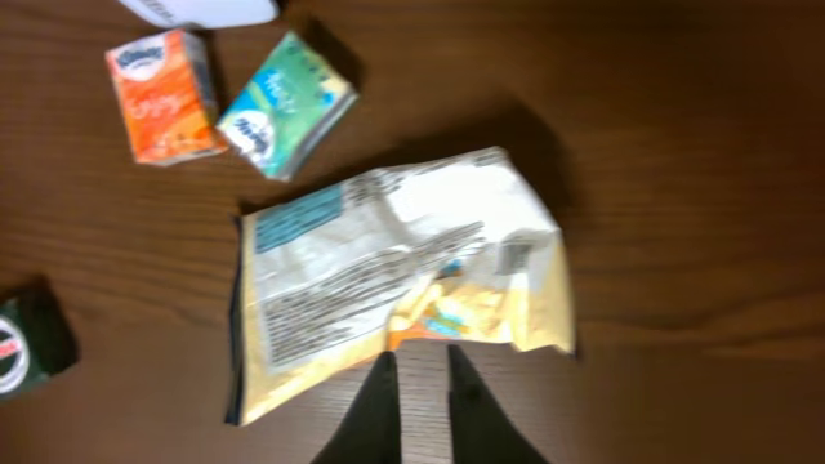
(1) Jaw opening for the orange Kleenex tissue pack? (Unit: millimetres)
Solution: 56 mm
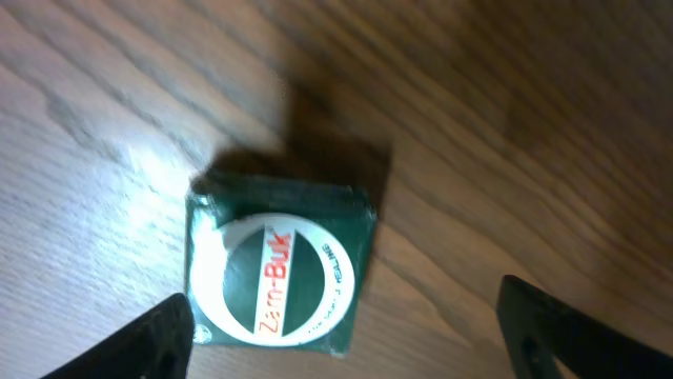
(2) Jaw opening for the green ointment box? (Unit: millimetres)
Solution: 58 mm
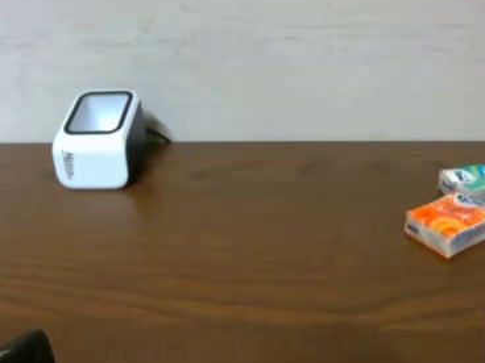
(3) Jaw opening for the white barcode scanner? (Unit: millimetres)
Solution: 107 mm
